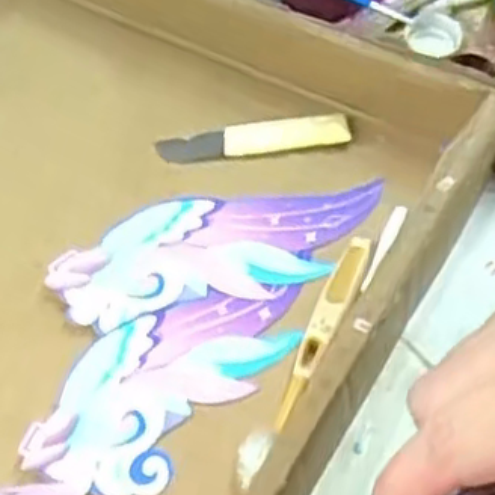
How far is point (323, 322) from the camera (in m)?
0.444
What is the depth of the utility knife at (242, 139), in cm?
51.0
